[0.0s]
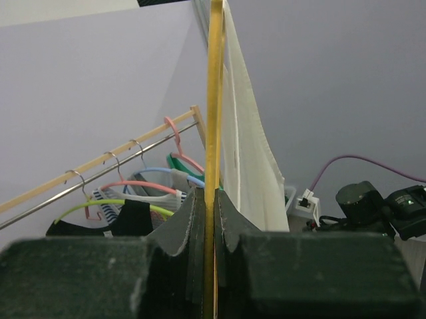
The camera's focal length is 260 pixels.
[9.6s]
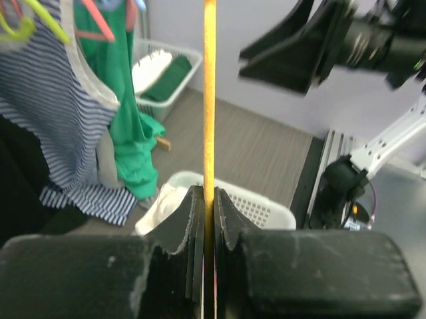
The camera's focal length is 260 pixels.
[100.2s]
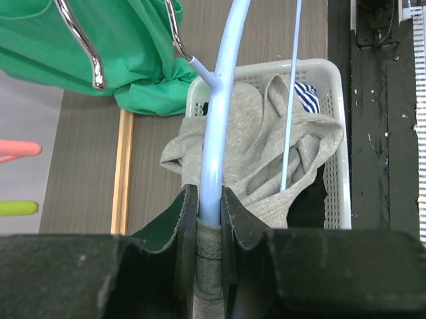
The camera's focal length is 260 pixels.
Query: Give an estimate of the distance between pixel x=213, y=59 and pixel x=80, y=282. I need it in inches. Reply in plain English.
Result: My estimate is 24.9 inches.
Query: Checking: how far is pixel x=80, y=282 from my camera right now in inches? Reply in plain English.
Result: About 1.2 inches.
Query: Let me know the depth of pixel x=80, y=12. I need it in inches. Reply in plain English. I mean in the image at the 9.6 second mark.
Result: Somewhere near 11.3 inches.
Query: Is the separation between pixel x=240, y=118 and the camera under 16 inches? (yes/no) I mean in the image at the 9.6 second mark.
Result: No.
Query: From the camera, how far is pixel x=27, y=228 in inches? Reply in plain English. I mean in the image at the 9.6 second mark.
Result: Around 18.2 inches.
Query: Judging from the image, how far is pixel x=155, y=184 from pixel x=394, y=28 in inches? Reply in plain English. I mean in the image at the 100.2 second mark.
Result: I'd say 22.6 inches.
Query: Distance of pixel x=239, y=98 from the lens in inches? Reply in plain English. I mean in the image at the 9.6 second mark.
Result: It's roughly 36.9 inches from the lens.
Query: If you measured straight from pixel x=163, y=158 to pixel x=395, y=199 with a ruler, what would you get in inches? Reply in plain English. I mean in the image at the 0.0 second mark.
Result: About 24.4 inches apart.
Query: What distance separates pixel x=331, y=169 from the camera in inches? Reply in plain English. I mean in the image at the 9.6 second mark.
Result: Looks like 23.0 inches.
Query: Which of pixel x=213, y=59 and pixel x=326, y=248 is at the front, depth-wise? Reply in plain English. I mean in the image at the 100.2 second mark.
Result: Should be pixel x=326, y=248.
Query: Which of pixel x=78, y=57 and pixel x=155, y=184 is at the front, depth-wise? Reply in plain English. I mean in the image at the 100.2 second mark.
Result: pixel x=78, y=57
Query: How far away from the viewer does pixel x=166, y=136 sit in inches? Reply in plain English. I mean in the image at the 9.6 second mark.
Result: Estimated at 30.3 inches.
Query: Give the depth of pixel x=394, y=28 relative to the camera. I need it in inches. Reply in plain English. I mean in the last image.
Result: It's about 19.2 inches away.
